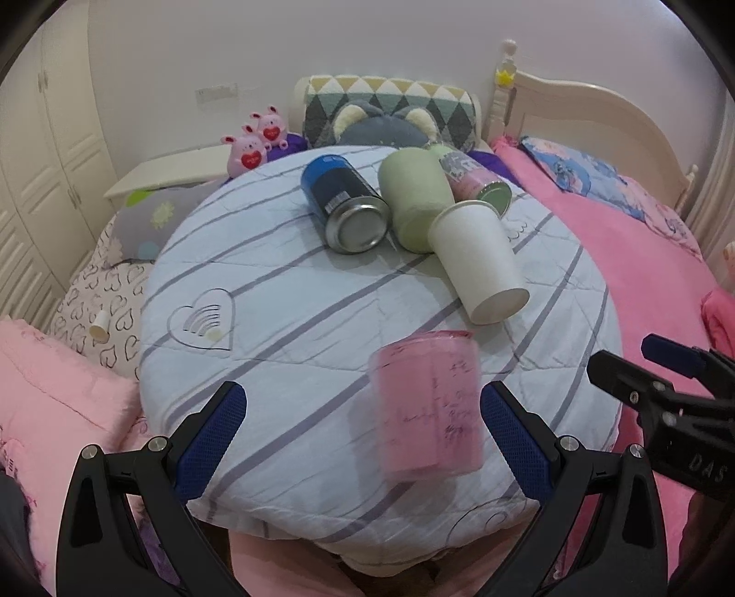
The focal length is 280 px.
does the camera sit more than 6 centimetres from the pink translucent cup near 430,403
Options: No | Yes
Yes
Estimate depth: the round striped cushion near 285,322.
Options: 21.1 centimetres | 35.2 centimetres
21.1 centimetres
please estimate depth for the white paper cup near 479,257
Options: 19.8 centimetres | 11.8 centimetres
19.8 centimetres
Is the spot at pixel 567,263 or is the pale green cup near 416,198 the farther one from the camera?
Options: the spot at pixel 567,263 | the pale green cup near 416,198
the spot at pixel 567,263
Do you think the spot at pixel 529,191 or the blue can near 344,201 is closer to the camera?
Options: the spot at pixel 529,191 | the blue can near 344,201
the blue can near 344,201
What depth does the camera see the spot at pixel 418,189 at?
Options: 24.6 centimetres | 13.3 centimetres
24.6 centimetres
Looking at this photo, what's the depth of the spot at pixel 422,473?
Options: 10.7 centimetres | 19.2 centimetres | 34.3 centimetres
10.7 centimetres
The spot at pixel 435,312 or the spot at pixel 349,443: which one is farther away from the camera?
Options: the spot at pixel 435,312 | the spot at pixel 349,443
the spot at pixel 435,312
